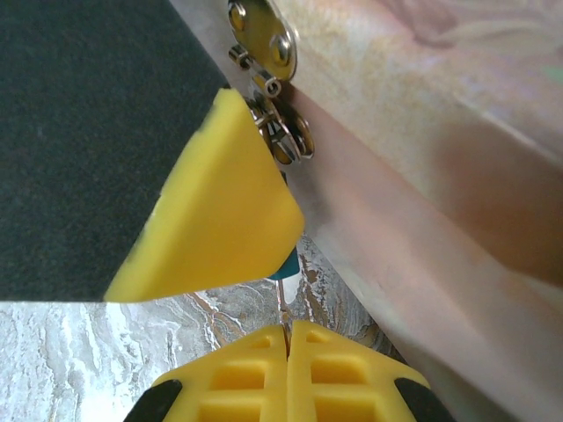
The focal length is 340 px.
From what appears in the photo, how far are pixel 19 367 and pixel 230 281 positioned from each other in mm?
147

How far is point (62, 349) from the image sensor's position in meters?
0.148

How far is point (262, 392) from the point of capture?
0.197ft

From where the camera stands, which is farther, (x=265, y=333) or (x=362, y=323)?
(x=362, y=323)

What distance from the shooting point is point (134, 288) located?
46 mm

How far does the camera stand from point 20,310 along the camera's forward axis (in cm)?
16.2

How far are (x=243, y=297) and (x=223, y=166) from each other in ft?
0.332

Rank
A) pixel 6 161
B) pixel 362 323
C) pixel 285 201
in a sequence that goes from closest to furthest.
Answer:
pixel 6 161, pixel 285 201, pixel 362 323

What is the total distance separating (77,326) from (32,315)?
0.027 metres

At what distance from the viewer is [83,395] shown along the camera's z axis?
5.39 inches

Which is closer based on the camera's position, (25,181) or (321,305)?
(25,181)

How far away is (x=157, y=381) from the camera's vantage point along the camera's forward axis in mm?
65

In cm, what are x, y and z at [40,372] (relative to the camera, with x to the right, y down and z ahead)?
(-10.4, 6.9, 14.5)

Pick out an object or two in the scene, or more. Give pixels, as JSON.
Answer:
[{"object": "blue padlock", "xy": [288, 265]}]

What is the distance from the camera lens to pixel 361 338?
124 millimetres

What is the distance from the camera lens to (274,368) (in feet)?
0.224

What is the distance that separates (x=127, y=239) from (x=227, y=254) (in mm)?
18

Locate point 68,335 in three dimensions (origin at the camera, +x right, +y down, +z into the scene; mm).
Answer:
(-95, 55, 151)
